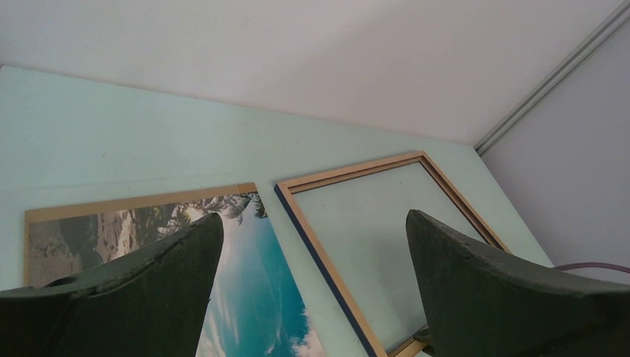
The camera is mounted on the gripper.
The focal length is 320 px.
Camera-wise, pixel (105,67) or pixel (394,42), which is closer?
Pixel (105,67)

Tell me how far it is between pixel (105,67) and pixel (317,207). Spell it out.
Eighteen inches

Which one is more distant from the lens: pixel (355,74) or pixel (317,207)?
Pixel (355,74)

How far is pixel (231,169) from me, looking through this camera? Spell it out.
Twenty-two inches

